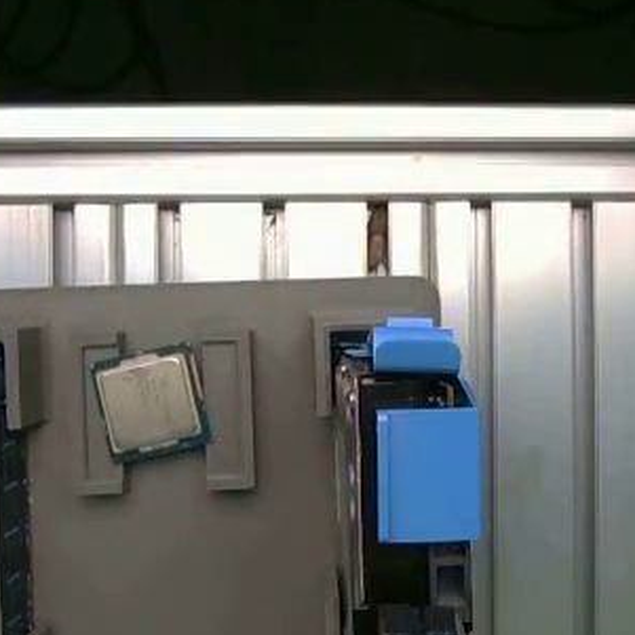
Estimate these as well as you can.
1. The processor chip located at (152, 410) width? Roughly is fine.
36 mm
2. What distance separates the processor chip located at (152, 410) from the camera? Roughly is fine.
296 mm
